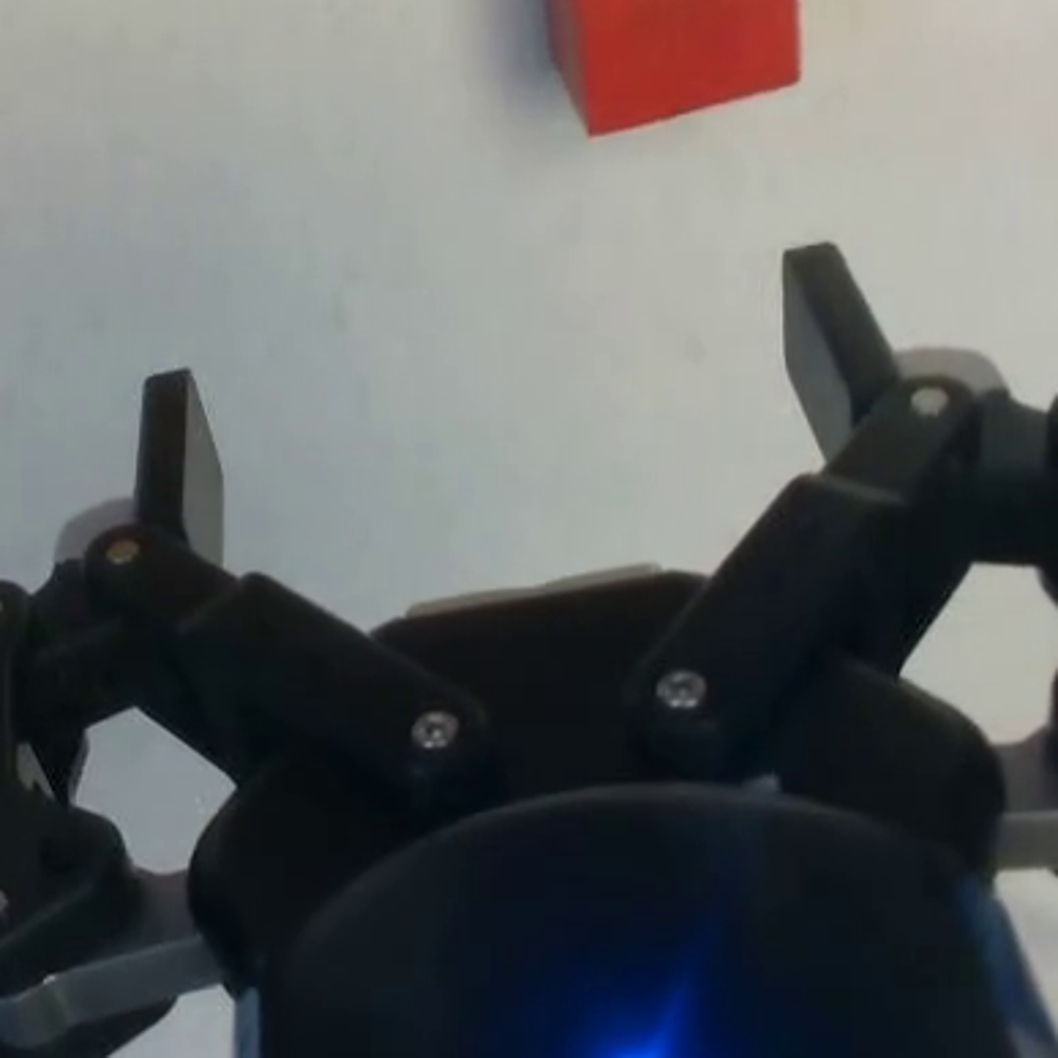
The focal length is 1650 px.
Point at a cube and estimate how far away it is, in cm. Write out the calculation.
Position in the image: (672, 4)
Opposite edges: (547, 17), (797, 7)
Size in pixels = √((797 − 547)² + (17 − 7)²) = 250 px
Real size ≈ 5.8 cm
Depth = focal length × real size ÷ size in pixels = 1650 × 5.8 ÷ 250 = 38.3 cm
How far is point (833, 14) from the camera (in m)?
0.42
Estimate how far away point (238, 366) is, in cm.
47.2
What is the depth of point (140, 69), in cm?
41.7
